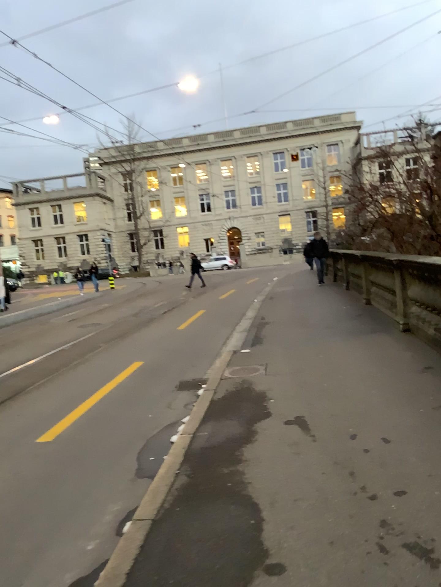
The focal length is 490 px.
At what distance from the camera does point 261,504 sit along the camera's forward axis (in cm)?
282

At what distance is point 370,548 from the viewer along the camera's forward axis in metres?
2.30

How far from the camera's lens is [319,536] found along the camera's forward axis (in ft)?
7.99

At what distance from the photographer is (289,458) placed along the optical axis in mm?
3350

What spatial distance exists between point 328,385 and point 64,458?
2.56 meters

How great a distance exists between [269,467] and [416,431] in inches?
44.9

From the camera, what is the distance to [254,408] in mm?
4508

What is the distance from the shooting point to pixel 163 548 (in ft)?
8.19

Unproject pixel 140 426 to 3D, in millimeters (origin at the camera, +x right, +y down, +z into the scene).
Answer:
(-749, 1319, 4590)

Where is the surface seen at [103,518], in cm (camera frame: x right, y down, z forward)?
(-74, 147, 309)

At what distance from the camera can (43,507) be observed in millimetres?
3334

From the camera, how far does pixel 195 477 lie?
130 inches

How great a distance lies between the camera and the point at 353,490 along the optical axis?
2.81m

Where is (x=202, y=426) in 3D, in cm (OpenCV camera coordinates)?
(-15, 122, 423)
